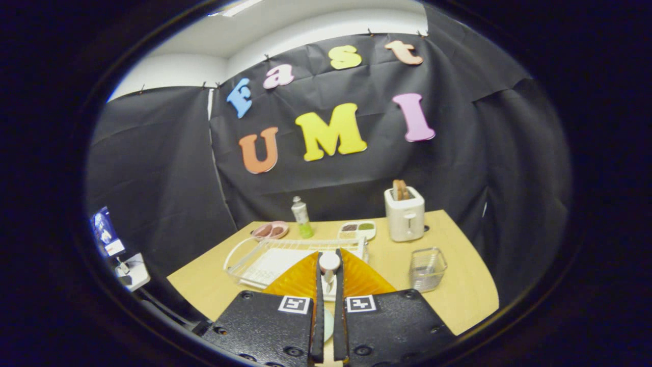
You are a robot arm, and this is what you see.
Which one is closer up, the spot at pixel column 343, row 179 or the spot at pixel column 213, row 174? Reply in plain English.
Going with the spot at pixel column 343, row 179.
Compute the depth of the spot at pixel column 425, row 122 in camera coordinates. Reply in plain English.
Approximately 682 millimetres.
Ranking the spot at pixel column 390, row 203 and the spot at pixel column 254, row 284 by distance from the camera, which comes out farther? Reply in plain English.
The spot at pixel column 390, row 203 is further away.
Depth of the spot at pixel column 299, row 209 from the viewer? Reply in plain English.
Around 658 millimetres.
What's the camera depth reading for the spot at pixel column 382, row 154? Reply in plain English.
About 783 millimetres.
